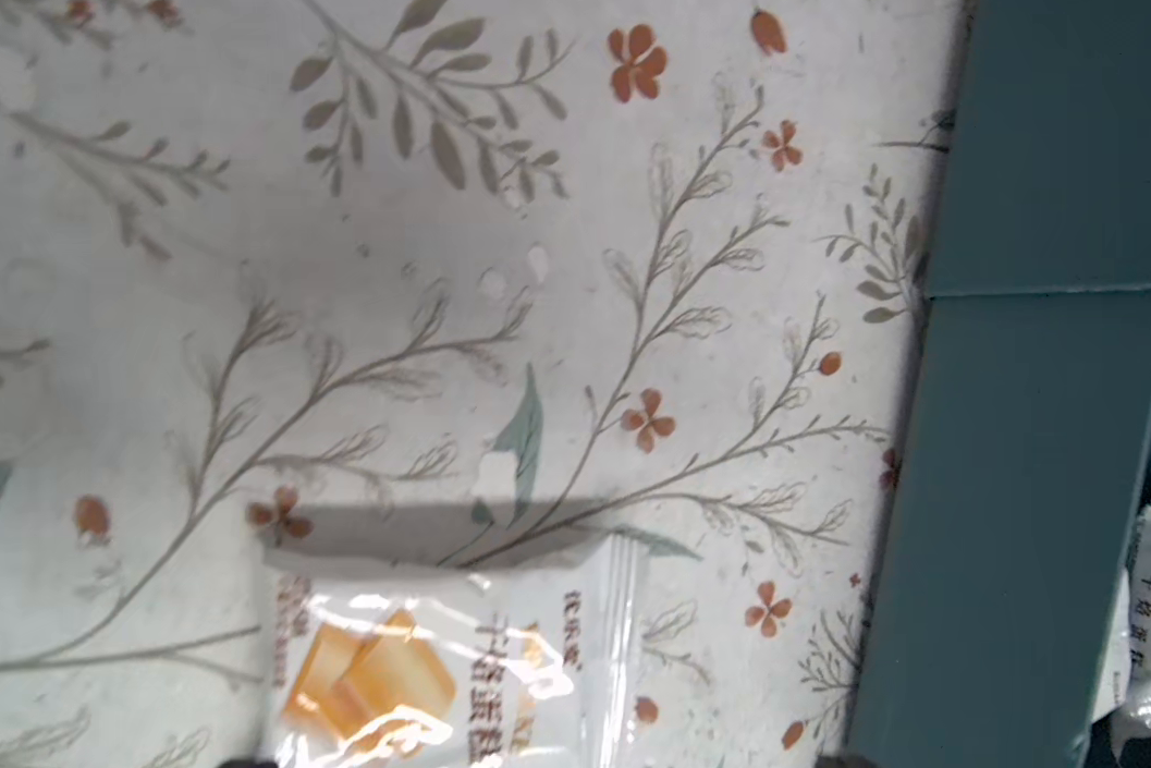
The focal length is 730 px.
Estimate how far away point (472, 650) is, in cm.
14.6
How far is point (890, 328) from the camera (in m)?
0.204
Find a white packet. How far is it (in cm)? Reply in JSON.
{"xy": [443, 672], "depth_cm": 14.4}
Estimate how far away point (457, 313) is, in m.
0.157
